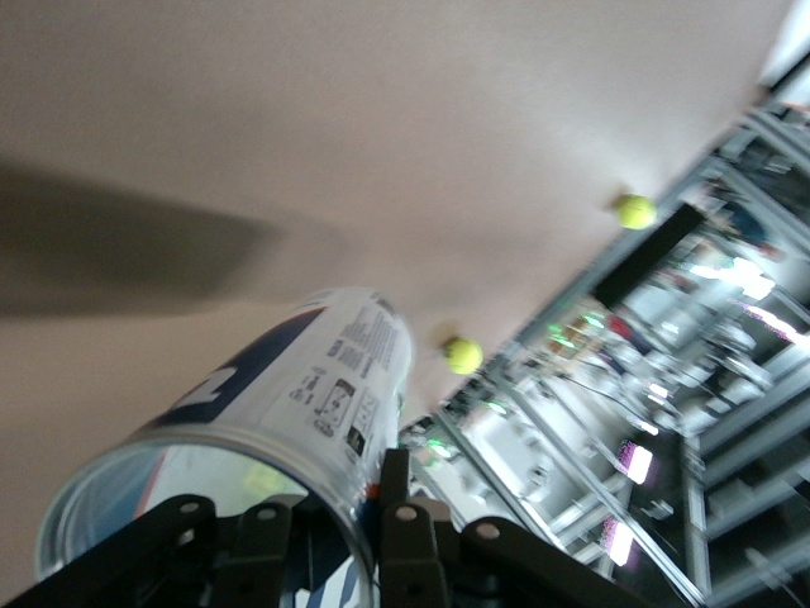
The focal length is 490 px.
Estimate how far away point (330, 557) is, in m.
0.09
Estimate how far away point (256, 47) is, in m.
0.20
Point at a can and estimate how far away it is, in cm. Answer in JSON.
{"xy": [296, 417], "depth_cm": 12.2}
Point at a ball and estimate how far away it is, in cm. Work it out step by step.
Pixel: (637, 209)
Opposite edges: (618, 212), (656, 212)
Size in pixels = 656 - 618 = 38 px
True size: about 7.2 cm
Distance from the camera = focal length * true size / size in pixels = 490 * 7.2 / 38 = 92.8 cm
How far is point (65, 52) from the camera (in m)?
0.15
